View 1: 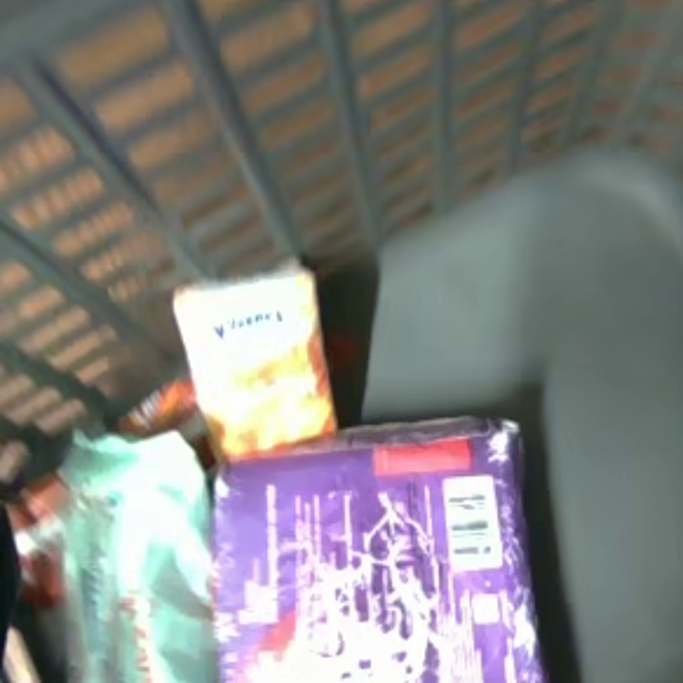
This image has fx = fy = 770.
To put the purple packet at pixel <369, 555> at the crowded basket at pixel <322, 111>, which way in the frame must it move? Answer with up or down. Up.
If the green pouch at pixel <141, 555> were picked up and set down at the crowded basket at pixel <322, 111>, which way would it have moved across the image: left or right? Right.
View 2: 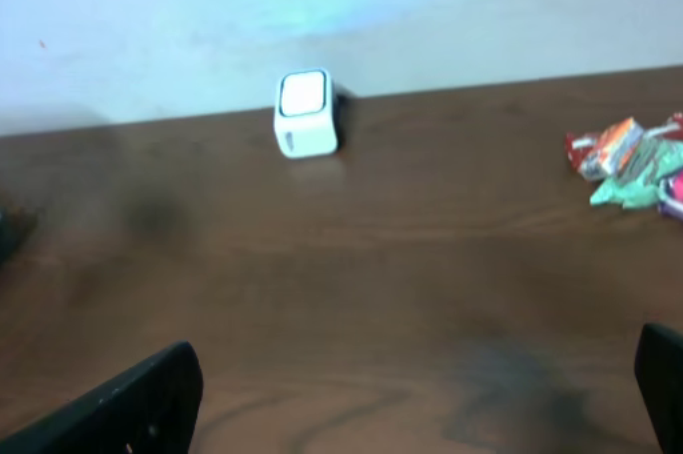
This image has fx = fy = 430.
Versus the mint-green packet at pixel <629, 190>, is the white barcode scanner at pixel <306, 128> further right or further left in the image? Left.
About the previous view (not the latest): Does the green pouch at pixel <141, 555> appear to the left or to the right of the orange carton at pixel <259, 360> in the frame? Left.
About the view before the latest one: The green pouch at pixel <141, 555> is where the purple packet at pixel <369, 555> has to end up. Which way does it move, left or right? Left.
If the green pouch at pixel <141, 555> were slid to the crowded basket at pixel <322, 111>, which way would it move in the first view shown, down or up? Up.
